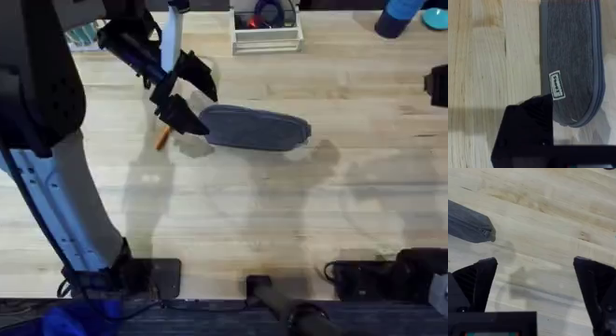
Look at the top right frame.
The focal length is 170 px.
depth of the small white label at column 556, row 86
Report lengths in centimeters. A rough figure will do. 22 cm
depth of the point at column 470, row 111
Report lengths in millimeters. 238 mm
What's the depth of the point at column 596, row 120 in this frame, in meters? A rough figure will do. 0.27 m
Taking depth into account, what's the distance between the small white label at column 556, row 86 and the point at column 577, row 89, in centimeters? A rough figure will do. 3 cm
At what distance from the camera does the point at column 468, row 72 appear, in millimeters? 250 mm
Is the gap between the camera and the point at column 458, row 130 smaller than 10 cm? no
